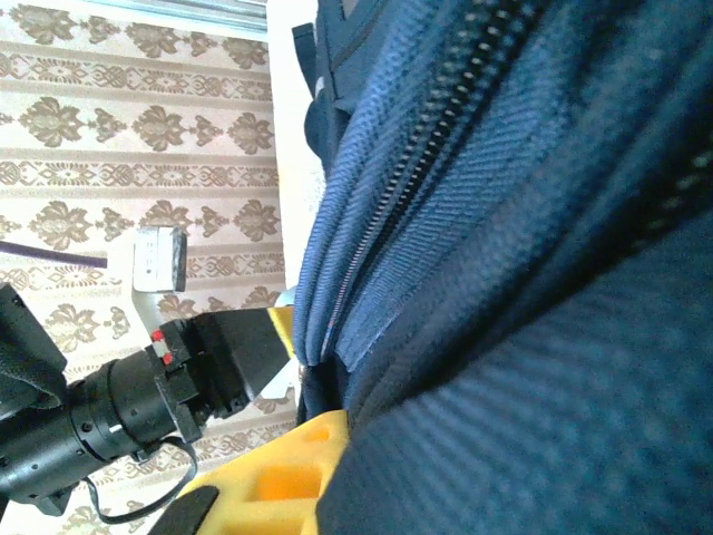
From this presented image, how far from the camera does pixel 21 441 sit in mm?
240

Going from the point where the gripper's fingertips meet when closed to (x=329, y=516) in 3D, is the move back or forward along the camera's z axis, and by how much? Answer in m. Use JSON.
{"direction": "back", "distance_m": 0.038}

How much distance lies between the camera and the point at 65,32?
1.945 ft

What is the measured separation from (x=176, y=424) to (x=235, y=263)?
47.5cm

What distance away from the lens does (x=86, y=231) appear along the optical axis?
60.2cm

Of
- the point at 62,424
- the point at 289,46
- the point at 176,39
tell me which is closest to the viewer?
the point at 62,424

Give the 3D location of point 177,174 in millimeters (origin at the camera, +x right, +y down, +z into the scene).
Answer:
(-276, -140, 656)

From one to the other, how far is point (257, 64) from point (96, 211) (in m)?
0.342

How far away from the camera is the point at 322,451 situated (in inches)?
2.85

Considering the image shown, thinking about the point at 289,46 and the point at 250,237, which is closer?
the point at 289,46

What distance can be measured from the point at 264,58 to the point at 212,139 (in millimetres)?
168

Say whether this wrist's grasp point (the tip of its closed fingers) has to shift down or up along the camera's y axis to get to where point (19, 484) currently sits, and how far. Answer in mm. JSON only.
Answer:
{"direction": "down", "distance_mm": 85}

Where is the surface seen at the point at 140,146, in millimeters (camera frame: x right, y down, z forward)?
(-321, -177, 634)

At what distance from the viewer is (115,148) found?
2.032 ft

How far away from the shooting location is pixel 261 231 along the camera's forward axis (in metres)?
0.708

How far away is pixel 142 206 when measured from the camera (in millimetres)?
634

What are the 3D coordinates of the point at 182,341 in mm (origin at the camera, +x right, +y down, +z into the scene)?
(-99, 41, 241)

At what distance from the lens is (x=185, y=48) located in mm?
662

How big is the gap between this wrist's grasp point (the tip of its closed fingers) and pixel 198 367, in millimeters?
188

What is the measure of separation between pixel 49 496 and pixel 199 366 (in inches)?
4.65

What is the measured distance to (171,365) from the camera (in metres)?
0.238

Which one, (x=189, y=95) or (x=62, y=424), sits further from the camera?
(x=189, y=95)

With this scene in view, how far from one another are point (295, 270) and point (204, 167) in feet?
0.765

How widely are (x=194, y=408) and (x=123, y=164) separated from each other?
0.510m

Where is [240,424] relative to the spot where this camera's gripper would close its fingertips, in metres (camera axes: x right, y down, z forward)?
(-0.192, 0.214, 0.596)

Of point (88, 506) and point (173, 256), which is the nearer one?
point (173, 256)

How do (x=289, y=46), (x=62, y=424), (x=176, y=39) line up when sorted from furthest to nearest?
(x=176, y=39), (x=289, y=46), (x=62, y=424)
